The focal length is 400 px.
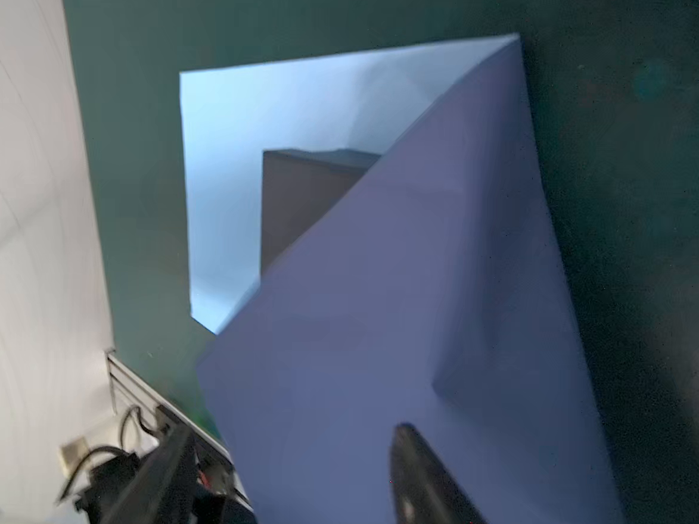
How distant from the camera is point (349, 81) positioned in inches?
10.51

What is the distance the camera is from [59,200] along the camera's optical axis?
24.48 inches

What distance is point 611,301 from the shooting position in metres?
0.21

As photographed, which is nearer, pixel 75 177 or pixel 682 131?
pixel 682 131

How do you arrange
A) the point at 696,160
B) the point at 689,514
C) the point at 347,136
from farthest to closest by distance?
the point at 347,136 > the point at 689,514 > the point at 696,160

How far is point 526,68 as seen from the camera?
0.676 feet

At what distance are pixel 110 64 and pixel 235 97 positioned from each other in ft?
0.96

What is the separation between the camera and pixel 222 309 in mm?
430

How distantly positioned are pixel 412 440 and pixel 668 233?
6.54 inches

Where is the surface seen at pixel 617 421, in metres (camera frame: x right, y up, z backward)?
(0.125, -0.070, -0.224)

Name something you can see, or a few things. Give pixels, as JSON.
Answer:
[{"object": "paper", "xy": [382, 337]}, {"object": "gift box", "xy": [303, 208]}]

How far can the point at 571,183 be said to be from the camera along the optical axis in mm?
208

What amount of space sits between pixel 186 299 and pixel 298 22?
1.094 feet

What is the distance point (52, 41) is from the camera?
57.0 centimetres

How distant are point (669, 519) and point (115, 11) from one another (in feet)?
2.14

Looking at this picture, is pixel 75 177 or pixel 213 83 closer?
pixel 213 83

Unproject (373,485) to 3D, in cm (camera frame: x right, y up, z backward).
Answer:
(0.5, -5.8, -12.1)

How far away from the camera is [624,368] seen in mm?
216
